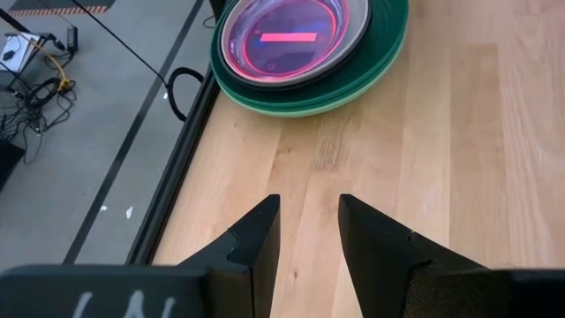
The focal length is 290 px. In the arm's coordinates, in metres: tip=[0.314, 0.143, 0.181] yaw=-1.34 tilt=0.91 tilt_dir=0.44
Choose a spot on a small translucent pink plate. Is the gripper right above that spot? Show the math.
Small translucent pink plate: at (291, 35)
Going straight down, the gripper lands at: (349, 281)
Error right in the image ~ -0.035 m
Error up in the image ~ 0.287 m
Image right, in the arm's axes = (cos(yaw), sin(yaw)) = (cos(-1.34), sin(-1.34)) = (0.229, -0.973)
Image up, in the arm's axes = (-sin(yaw), cos(yaw)) = (0.973, 0.229)
Move = error right * image right + error up * image up = -0.035 * (0.229, -0.973) + 0.287 * (0.973, 0.229) = (0.271, 0.100) m
Goal = tip + move = (0.314, 0.143) + (0.271, 0.100) = (0.585, 0.243) m
Length of the move = sqrt(0.271**2 + 0.100**2) = 0.289 m
Lined up (within 0.02 m)? 0.289 >= 0.02, so no
